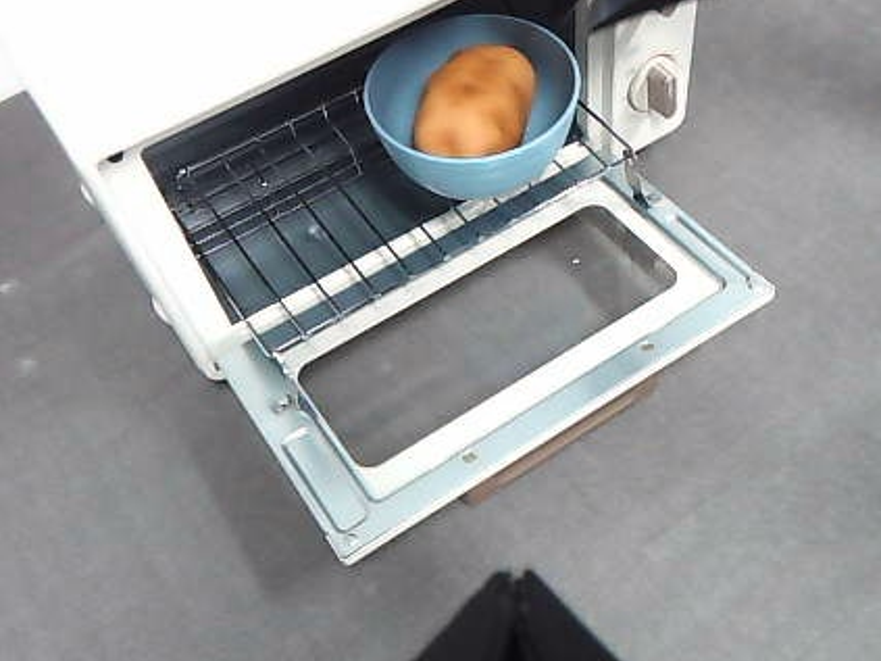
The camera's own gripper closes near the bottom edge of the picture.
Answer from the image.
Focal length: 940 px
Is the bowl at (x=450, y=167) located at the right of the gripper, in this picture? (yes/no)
No
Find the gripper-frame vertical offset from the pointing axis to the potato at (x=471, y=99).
0.050 m up
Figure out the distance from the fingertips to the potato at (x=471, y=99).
Roughly 0.446 m
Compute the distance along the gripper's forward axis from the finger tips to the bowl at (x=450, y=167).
Roughly 0.418 m
